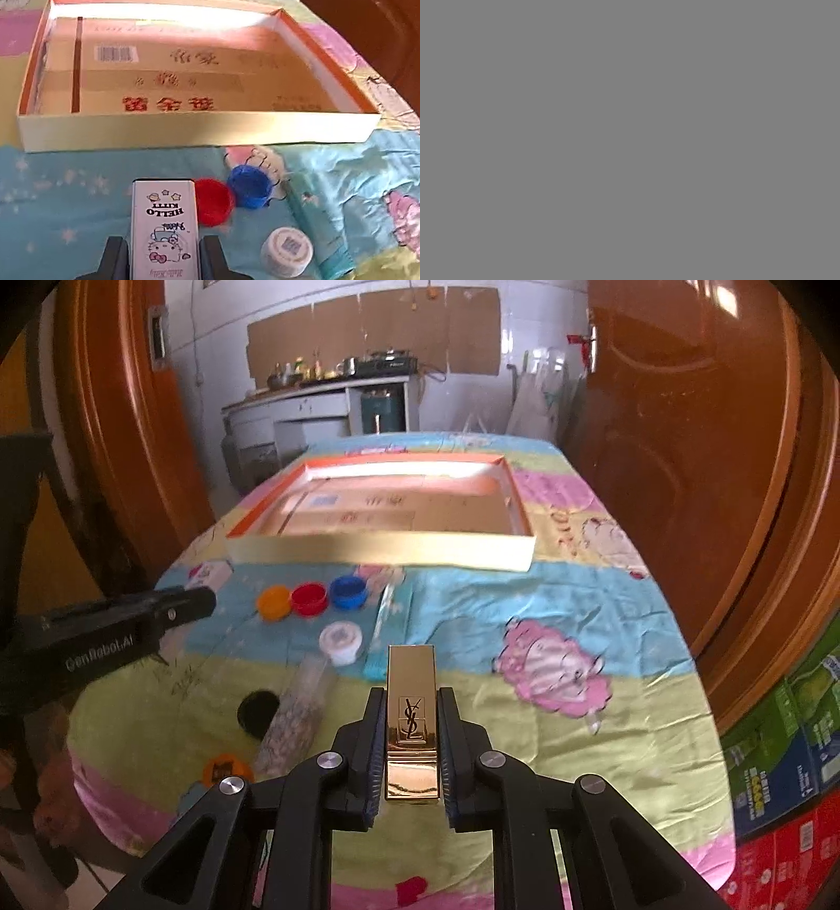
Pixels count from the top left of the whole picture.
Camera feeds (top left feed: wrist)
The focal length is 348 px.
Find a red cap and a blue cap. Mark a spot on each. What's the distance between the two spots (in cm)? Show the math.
Red cap: pixel (214, 200), depth ≈ 21.5 cm
Blue cap: pixel (248, 186), depth ≈ 22.5 cm
Offset in the image plane ≈ 2.6 cm
Depth offset = 22.5 − 21.5 = 1.0 cm
Total distance = √(offset in the image plane² + depth offset²) = √(2.6² + 1.0²) = 2.8 cm
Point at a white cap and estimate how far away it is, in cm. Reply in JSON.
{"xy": [287, 251], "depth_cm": 18.7}
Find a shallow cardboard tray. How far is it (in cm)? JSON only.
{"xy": [197, 132], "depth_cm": 24.5}
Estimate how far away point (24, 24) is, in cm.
36.3
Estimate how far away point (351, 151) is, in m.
0.275
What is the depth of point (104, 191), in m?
0.216
